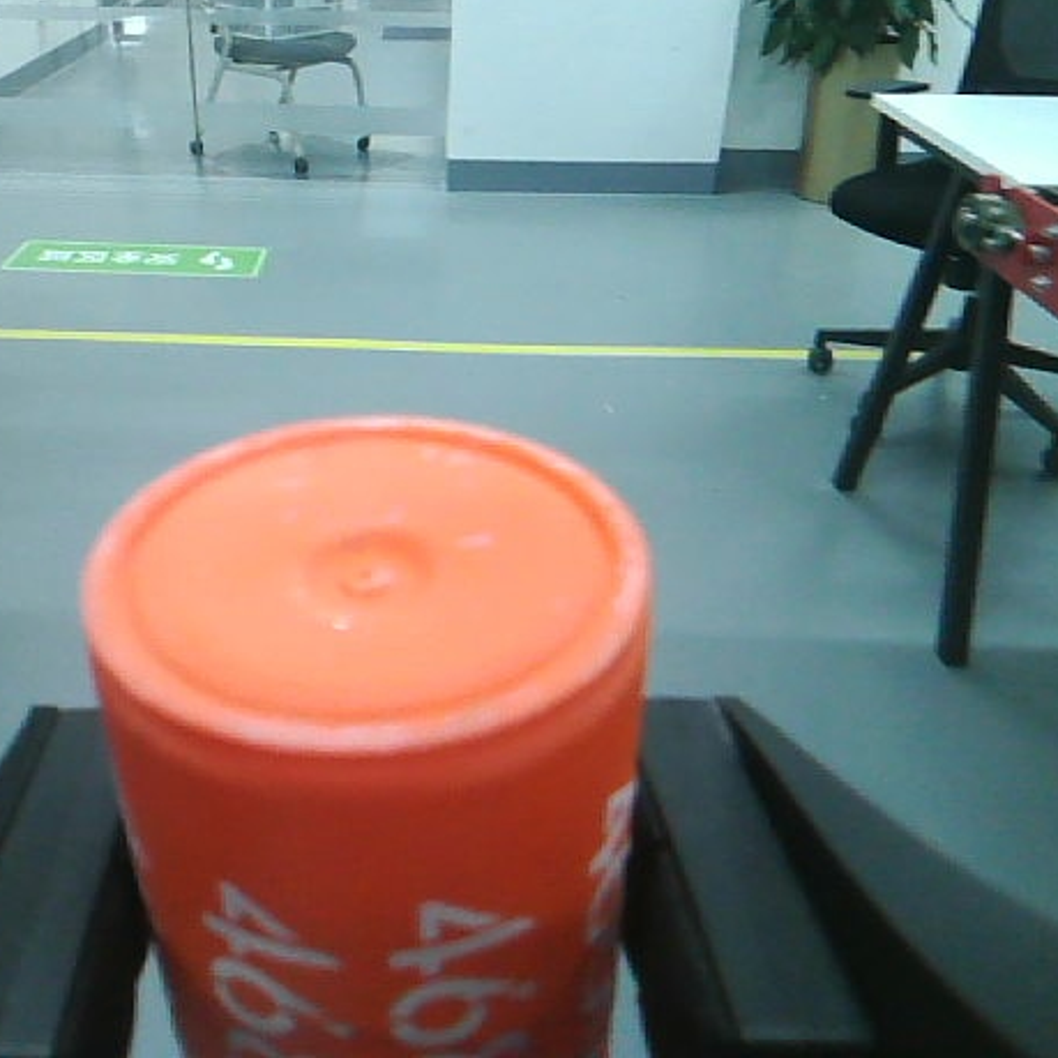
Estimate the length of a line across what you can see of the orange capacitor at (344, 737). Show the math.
True span ≈ 3.8 cm
Edge pixels: (109, 737), (641, 737)
Apparent span = 641 − 109 = 532 px
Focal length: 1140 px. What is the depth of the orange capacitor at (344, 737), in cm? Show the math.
Distance from the camera = focal length × true span ÷ apparent span = 1140 × 3.8 ÷ 532 = 8.1 cm
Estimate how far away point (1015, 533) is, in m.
2.15
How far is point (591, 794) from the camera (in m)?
0.08
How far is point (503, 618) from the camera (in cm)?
8.0
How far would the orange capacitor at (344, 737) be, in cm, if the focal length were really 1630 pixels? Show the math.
Distance from the camera = focal length × true span ÷ apparent span = 1630 × 3.8 ÷ 532 = 11.6 cm
